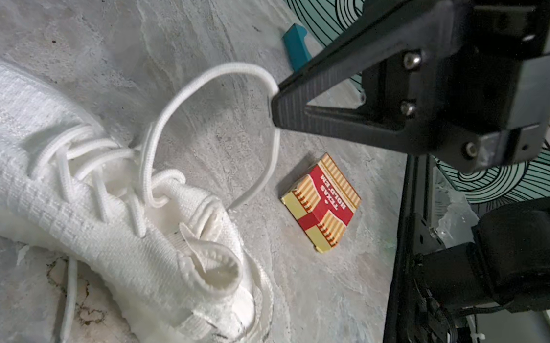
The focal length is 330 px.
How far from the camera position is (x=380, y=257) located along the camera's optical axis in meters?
0.418

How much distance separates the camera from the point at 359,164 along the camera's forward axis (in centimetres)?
49.0

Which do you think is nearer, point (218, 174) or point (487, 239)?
point (218, 174)

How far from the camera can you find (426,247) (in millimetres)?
482

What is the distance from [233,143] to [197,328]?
0.198 m

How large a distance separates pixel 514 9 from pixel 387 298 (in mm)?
302

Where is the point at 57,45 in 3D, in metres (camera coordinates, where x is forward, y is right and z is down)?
(0.234, -0.170, -0.093)

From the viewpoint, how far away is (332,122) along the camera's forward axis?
0.184 m

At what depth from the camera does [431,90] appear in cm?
17.9

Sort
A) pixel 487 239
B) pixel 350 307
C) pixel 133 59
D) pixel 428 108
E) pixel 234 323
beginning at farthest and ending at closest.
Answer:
pixel 487 239 → pixel 350 307 → pixel 133 59 → pixel 428 108 → pixel 234 323

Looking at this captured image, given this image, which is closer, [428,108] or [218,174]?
[428,108]

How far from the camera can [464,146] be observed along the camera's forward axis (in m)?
0.180

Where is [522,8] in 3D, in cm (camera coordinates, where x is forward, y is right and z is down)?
(15.7, 9.6, -6.1)

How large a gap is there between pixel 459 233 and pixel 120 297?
1.896 ft

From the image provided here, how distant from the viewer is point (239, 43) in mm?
418

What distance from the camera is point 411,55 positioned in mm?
167

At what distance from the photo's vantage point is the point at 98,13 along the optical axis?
27.7 cm

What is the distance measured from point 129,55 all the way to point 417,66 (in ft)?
0.757

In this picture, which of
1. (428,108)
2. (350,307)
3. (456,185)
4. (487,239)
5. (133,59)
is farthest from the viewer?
(456,185)

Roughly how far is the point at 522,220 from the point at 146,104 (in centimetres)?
37.1

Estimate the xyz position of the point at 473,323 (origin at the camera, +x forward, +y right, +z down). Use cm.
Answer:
(44.5, 23.3, 17.4)

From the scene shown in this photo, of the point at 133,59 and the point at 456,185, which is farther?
the point at 456,185

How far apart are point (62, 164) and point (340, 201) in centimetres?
28.7
